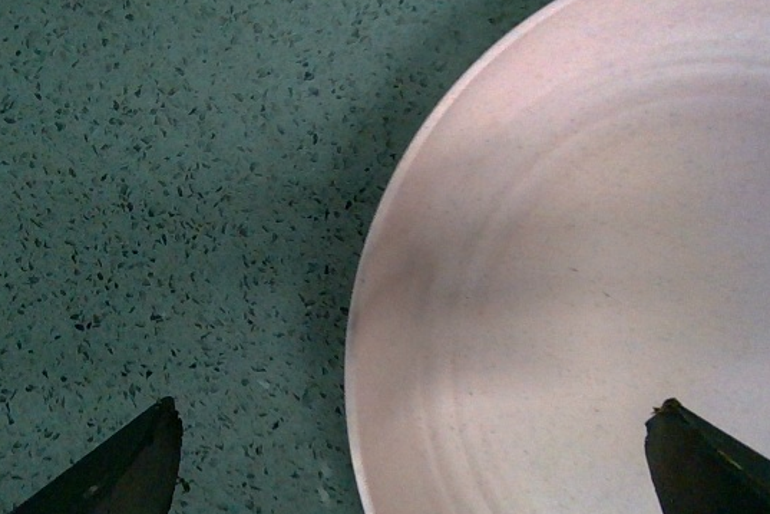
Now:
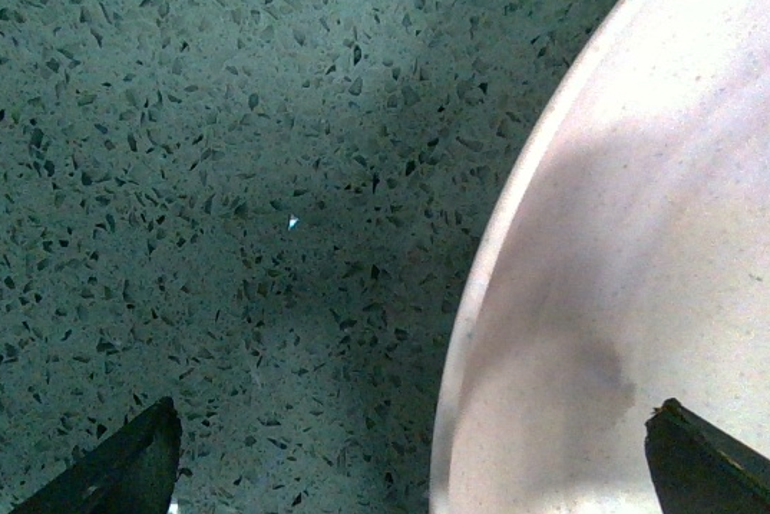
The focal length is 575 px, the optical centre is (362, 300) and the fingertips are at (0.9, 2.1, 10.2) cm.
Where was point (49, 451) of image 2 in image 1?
[114, 387]
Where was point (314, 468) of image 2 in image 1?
[287, 402]
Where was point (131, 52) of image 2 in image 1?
[181, 140]
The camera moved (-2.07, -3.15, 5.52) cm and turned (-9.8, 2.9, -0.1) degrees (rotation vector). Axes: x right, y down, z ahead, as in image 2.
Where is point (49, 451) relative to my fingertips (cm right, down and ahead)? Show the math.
Match in image 1: (114, 387)
Lens distortion: small
With the camera's turn undone = (114, 387) rotated by (9.8, -2.9, 0.1) degrees = (82, 288)
Disparity in y = 288 - 451 = -163 px
Pixels from centre = 288 - 300 = -12 px
Depth = (focal length * move down - pixels from centre * move ahead) / disparity = (575 * (-3.15) - (-12) * 5.52) / (-163) = (-1811.25 - (-66.24)) / (-163) = -1745.01 / (-163) = 10.7 cm
Right of the camera = (x - centre x) * depth / focal length = (49 - 362) * 10.7 / 575 = -5.8 cm
Down from the camera = (y - centre y) * depth / focal length = (451 - 300) * 10.7 / 575 = 2.8 cm
Offset = (right, down, depth) - fingertips = (-5.8, 2.8, 10.7) - (0.9, 2.1, 10.2) = (-6.7, 0.7, 0.5) cm
Would closing now pinch that exact spot? no
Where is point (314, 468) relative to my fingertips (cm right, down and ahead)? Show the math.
Match in image 1: (287, 402)
Lens distortion: small
With the camera's turn undone = (287, 402) rotated by (9.8, -2.9, 0.1) degrees = (258, 303)
Disparity in y = 303 - 468 = -165 px
Pixels from centre = 303 - 300 = 3 px
Depth = (focal length * move down - pixels from centre * move ahead) / disparity = (575 * (-3.15) - 3 * 5.52) / (-165) = (-1811.25 - 16.56) / (-165) = -1827.81 / (-165) = 11.1 cm
Right of the camera = (x - centre x) * depth / focal length = (314 - 362) * 11.1 / 575 = -0.9 cm
Down from the camera = (y - centre y) * depth / focal length = (468 - 300) * 11.1 / 575 = 3.2 cm
Offset = (right, down, depth) - fingertips = (-0.9, 3.2, 11.1) - (0.9, 2.1, 10.2) = (-1.8, 1.1, 0.9) cm
Would closing now pinch that exact spot? maybe
